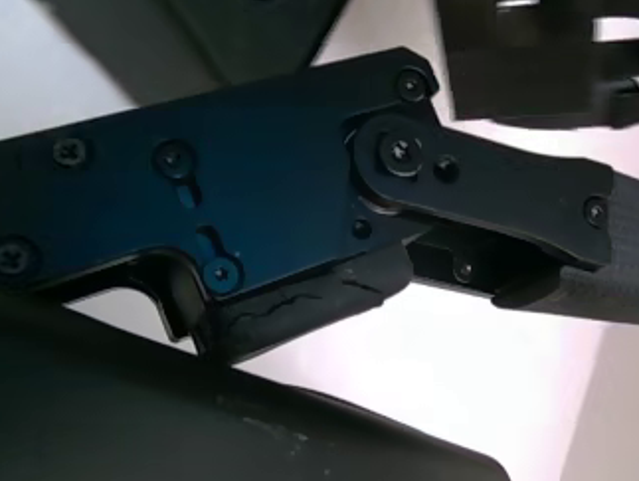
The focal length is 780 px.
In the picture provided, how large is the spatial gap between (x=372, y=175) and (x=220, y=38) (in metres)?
0.10

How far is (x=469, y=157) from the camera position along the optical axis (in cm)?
9.1

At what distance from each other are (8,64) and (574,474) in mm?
533

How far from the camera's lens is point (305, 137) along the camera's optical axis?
87mm

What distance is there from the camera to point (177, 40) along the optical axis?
178 mm

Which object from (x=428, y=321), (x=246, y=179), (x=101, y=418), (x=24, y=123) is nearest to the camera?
(x=101, y=418)

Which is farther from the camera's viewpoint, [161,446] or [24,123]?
[24,123]

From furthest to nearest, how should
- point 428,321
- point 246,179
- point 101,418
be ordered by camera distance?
point 428,321 → point 246,179 → point 101,418

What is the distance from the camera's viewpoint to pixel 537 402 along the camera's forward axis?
1.735ft

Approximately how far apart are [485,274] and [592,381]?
1.838ft

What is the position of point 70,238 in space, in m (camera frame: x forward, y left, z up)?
(0.078, 0.023, 0.000)

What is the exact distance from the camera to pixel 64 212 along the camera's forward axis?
0.256 ft

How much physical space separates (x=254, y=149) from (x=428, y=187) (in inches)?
0.78

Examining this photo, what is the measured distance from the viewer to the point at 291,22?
196 millimetres

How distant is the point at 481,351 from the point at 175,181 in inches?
14.67

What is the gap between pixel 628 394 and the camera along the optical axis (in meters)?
0.60

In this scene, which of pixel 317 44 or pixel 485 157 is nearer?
pixel 485 157

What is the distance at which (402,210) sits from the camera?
0.09 m

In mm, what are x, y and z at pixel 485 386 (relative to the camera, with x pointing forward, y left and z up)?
(447, -97, -86)

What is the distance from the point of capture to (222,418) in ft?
0.22

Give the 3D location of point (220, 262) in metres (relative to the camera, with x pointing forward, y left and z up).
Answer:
(0.082, 0.010, -0.002)
